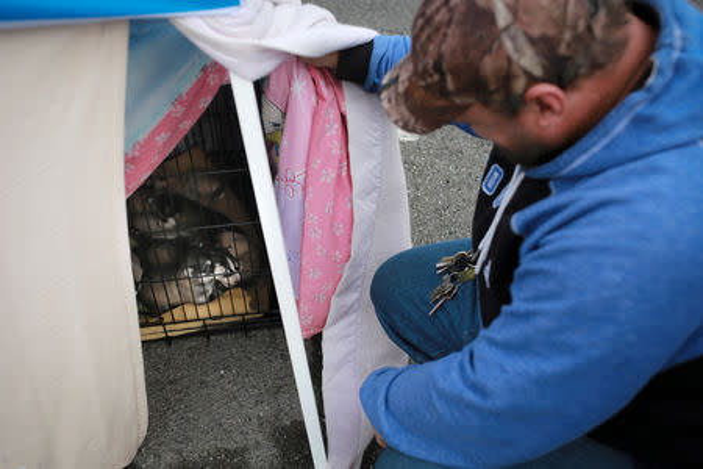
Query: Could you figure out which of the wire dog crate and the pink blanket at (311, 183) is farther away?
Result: The wire dog crate
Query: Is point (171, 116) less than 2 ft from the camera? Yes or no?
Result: No
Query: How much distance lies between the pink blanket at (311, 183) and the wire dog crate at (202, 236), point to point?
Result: 1.5 ft
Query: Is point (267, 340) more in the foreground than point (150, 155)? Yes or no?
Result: No
